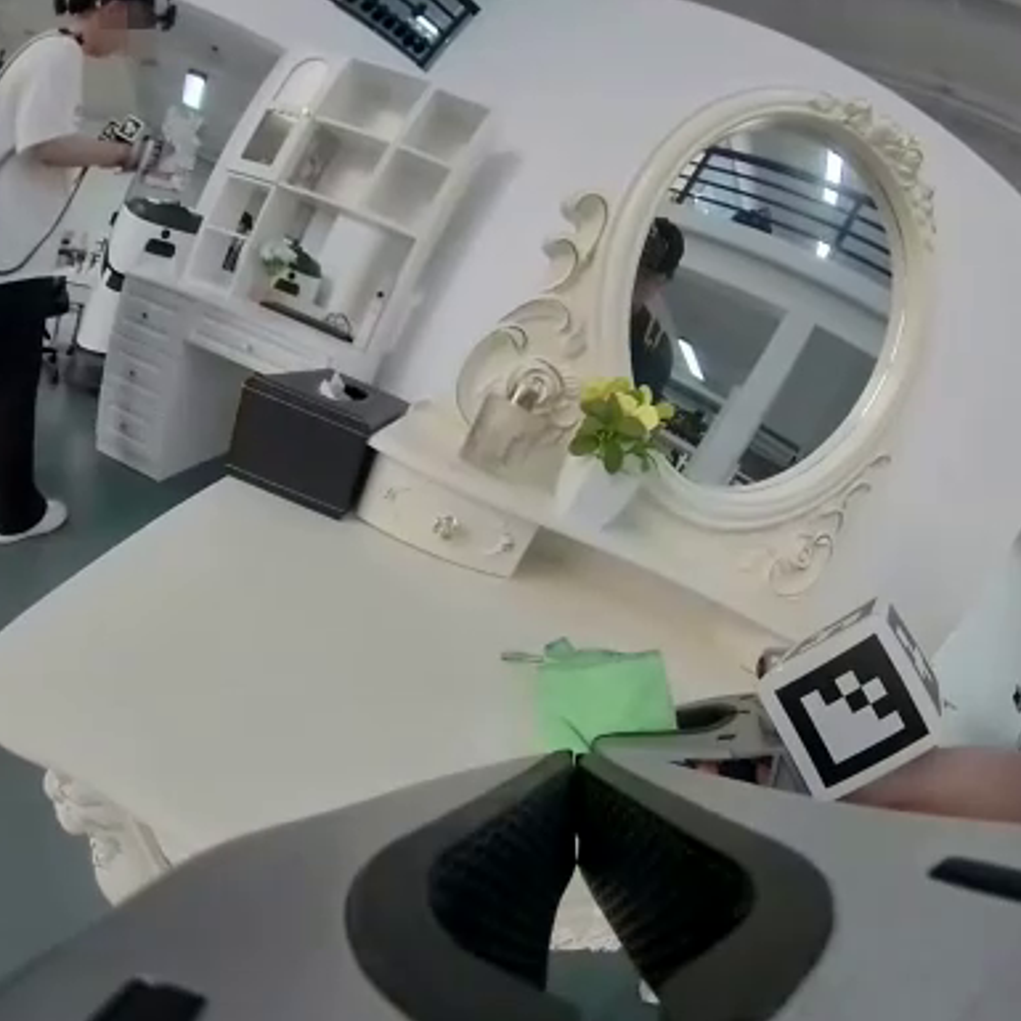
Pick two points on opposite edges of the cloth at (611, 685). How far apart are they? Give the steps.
Real size ≈ 9.4 cm
Edge pixels: (536, 705), (667, 671)
Apparent size = √((667 − 536)² + (705 − 671)²) = 135 px
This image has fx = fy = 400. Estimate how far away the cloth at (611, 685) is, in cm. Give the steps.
Depth = focal length × real size / apparent size = 400 × 9.4 / 135 = 27.9 cm
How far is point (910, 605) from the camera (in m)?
0.72
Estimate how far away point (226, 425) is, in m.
1.52
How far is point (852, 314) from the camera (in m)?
2.25
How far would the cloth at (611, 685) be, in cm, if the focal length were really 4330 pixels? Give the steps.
Depth = focal length × real size / apparent size = 4330 × 9.4 / 135 = 301.5 cm
